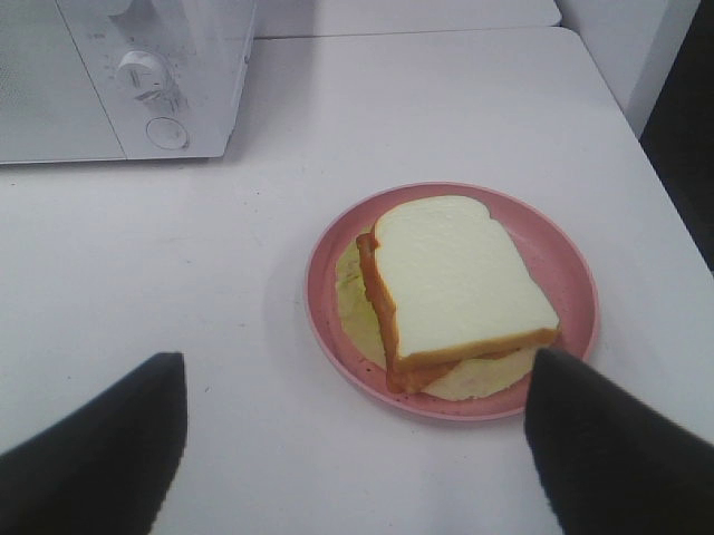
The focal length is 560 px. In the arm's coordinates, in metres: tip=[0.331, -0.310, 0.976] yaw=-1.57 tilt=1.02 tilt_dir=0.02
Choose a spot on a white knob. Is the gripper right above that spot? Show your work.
White knob: at (142, 71)
Where the gripper would land: below the picture
Offset right in the picture ~ -0.166 m
Offset up in the picture ~ 0.328 m
Picture right, in the arm's axes = (cos(yaw), sin(yaw)) = (cos(-1.57), sin(-1.57)) = (0.001, -1.000)
Picture up, in the arm's axes = (-sin(yaw), cos(yaw)) = (1.000, 0.001)
Move = offset right * picture right + offset up * picture up = -0.166 * (0.001, -1.000) + 0.328 * (1.000, 0.001) = (0.328, 0.166) m
Goal = tip + move = (0.331, -0.310) + (0.328, 0.166) = (0.659, -0.144) m
Length of the move = sqrt(0.328**2 + 0.166**2) = 0.368 m
Lined up (within 0.02 m)? 0.368 >= 0.02, so no
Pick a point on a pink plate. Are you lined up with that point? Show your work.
Pink plate: at (556, 264)
Where the gripper would land: below the picture
Offset right in the picture ~ 0.152 m
Offset up in the picture ~ 0.200 m
Picture right, in the arm's axes = (cos(yaw), sin(yaw)) = (cos(-1.57), sin(-1.57)) = (0.001, -1.000)
Picture up, in the arm's axes = (-sin(yaw), cos(yaw)) = (1.000, 0.001)
Move = offset right * picture right + offset up * picture up = 0.152 * (0.001, -1.000) + 0.200 * (1.000, 0.001) = (0.200, -0.152) m
Goal = tip + move = (0.331, -0.310) + (0.200, -0.152) = (0.531, -0.462) m
Length of the move = sqrt(0.200**2 + (-0.152)**2) = 0.251 m
Lined up (within 0.02 m)? 0.251 >= 0.02, so no
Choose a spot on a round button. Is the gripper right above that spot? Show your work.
Round button: at (167, 134)
Where the gripper would land: below the picture
Offset right in the picture ~ -0.170 m
Offset up in the picture ~ 0.340 m
Picture right, in the arm's axes = (cos(yaw), sin(yaw)) = (cos(-1.57), sin(-1.57)) = (0.001, -1.000)
Picture up, in the arm's axes = (-sin(yaw), cos(yaw)) = (1.000, 0.001)
Move = offset right * picture right + offset up * picture up = -0.170 * (0.001, -1.000) + 0.340 * (1.000, 0.001) = (0.340, 0.170) m
Goal = tip + move = (0.331, -0.310) + (0.340, 0.170) = (0.671, -0.140) m
Length of the move = sqrt(0.340**2 + 0.170**2) = 0.380 m
Lined up (within 0.02 m)? 0.380 >= 0.02, so no
